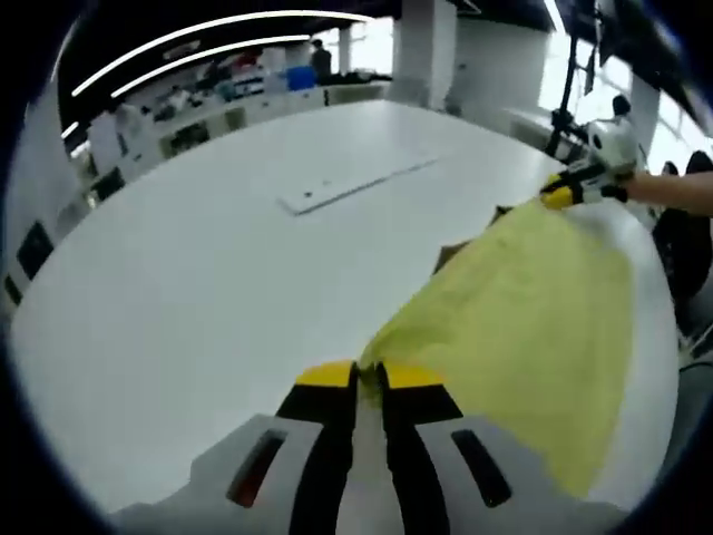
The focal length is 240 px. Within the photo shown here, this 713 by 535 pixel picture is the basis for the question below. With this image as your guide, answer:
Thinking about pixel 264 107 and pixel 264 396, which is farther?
pixel 264 107

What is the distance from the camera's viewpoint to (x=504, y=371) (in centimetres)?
12.1

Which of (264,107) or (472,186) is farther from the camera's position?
(264,107)

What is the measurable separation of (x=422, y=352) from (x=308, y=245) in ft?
0.448

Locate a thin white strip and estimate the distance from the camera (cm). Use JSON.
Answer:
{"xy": [354, 185], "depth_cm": 29.0}

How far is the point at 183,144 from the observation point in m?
2.838

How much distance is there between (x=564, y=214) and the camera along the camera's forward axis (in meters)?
0.256

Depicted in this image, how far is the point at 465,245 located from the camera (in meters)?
0.204

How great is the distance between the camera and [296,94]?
166.5 cm

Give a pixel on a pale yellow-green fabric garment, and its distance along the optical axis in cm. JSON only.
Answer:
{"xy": [535, 322], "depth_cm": 14.7}

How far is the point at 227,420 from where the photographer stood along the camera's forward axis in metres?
0.103

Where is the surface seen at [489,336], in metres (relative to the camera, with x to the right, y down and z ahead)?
(0.085, 0.051, 0.140)

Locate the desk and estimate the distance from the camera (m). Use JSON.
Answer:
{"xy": [202, 279], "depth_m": 0.181}

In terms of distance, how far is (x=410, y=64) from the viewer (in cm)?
300.2

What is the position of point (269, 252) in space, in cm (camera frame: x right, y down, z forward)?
(-8.9, -0.8, 20.5)

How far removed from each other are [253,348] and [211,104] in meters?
5.723

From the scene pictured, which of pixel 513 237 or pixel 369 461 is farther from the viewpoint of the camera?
pixel 513 237

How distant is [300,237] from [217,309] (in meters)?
0.102

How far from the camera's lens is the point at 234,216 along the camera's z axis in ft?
0.812

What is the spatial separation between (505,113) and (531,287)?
7.286 ft
